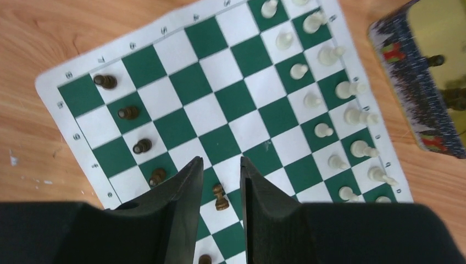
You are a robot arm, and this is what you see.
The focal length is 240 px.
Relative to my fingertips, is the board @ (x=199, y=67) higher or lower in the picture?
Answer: The board @ (x=199, y=67) is higher in the picture.
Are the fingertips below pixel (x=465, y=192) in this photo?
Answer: No.
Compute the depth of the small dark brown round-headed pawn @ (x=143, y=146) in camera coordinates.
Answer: Relative to the camera, the small dark brown round-headed pawn @ (x=143, y=146) sits at a depth of 24.2 cm.
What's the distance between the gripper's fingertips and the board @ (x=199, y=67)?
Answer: The distance separating the board @ (x=199, y=67) from the fingertips is 14.4 cm.
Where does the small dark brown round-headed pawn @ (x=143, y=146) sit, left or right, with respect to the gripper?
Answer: To bring the tool in line with the small dark brown round-headed pawn @ (x=143, y=146), nudge it left.
